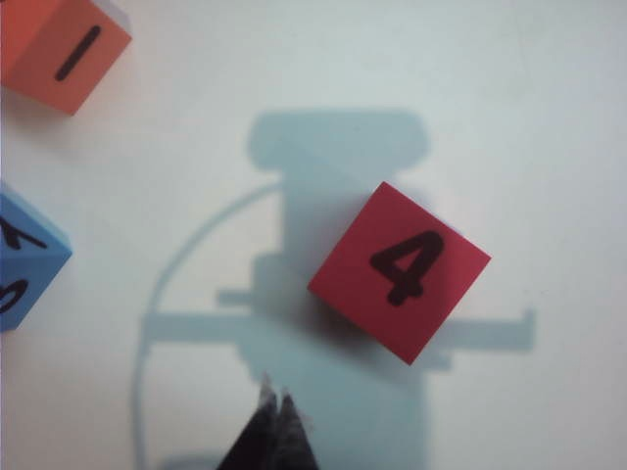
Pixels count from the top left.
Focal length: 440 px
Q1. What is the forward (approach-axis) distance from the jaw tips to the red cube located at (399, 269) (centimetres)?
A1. roughly 7.6 cm

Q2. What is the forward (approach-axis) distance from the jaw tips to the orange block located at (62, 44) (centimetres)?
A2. roughly 14.2 cm

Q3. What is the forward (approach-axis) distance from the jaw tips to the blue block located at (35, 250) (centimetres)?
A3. roughly 10.7 cm

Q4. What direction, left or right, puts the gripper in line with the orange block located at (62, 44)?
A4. left

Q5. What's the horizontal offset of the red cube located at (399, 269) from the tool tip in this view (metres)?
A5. 0.038 m to the right

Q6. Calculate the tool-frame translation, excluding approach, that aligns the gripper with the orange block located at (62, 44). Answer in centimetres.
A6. 10.5 cm to the left, 5.1 cm up

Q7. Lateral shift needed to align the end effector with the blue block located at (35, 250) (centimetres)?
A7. 12.4 cm to the left

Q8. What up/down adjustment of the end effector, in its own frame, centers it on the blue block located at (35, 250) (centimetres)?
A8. 3.3 cm down

